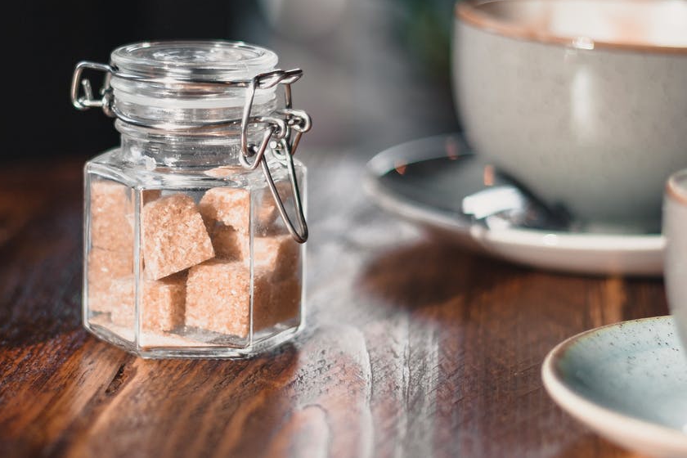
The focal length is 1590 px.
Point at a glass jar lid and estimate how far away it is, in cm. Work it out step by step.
Pixel: (193, 60)
Edge pixels: (111, 60), (276, 60)
Size in pixels = 276 − 111 = 165 px
True size ≈ 4.5 cm
Depth = focal length × true size / size in pixels = 1590 × 4.5 / 165 = 43.4 cm
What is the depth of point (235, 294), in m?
0.434
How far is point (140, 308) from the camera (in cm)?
44.0
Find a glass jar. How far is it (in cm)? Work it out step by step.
Pixel: (195, 200)
Edge pixels: (195, 42), (197, 356)
Size in pixels = √((197 − 195)² + (356 − 42)²) = 314 px
True size ≈ 8.7 cm
Depth = focal length × true size / size in pixels = 1590 × 8.7 / 314 = 44.1 cm
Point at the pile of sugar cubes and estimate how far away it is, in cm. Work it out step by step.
Pixel: (191, 261)
Edge pixels: (92, 244), (299, 280)
Size in pixels = √((299 − 92)² + (280 − 244)²) = 210 px
True size ≈ 5.8 cm
Depth = focal length × true size / size in pixels = 1590 × 5.8 / 210 = 43.9 cm
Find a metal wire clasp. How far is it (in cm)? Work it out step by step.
Pixel: (276, 141)
Edge pixels: (269, 72), (296, 241)
Size in pixels = √((296 − 269)² + (241 − 72)²) = 171 px
True size ≈ 4.8 cm
Depth = focal length × true size / size in pixels = 1590 × 4.8 / 171 = 44.6 cm
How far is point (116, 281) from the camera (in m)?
0.449
